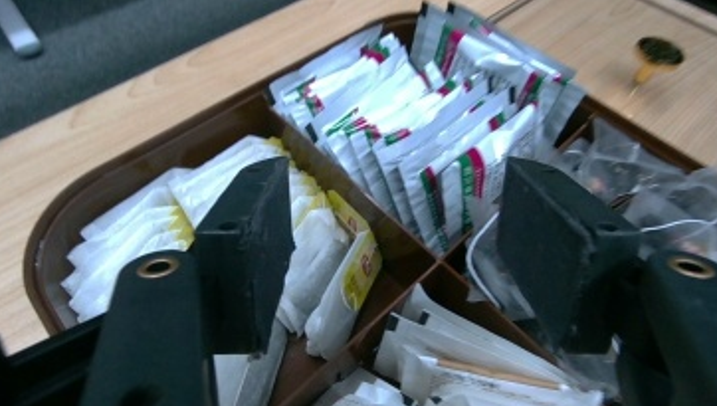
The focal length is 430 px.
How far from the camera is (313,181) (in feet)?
0.742

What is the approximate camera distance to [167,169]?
0.211 metres

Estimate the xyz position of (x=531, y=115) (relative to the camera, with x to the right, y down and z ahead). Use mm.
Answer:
(84, -42, 206)

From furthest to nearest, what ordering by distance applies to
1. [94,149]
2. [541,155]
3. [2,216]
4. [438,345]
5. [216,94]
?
[216,94]
[94,149]
[2,216]
[541,155]
[438,345]

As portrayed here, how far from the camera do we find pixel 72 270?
0.604 ft

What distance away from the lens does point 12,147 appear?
272mm

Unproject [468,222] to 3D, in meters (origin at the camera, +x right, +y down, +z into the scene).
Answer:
(0.053, 0.010, 0.207)

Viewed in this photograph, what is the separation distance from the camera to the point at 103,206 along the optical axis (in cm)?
19.6

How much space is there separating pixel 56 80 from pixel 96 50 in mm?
157

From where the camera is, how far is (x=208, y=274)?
0.078 metres

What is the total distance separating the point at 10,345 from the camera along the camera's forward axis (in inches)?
8.06

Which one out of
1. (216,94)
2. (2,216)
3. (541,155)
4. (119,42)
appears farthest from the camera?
(119,42)

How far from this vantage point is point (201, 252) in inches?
3.03

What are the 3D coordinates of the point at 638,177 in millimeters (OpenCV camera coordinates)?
(130, -12, 196)

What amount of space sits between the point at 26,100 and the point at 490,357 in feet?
4.887

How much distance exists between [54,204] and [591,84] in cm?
35.0

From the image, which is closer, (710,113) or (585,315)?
(585,315)

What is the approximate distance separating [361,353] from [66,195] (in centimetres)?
14.0

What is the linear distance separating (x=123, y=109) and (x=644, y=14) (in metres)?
0.441

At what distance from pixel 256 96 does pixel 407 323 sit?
0.137 metres

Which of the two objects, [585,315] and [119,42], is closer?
[585,315]

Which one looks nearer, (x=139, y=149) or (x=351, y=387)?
(x=351, y=387)

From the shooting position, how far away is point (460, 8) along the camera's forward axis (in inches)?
9.58
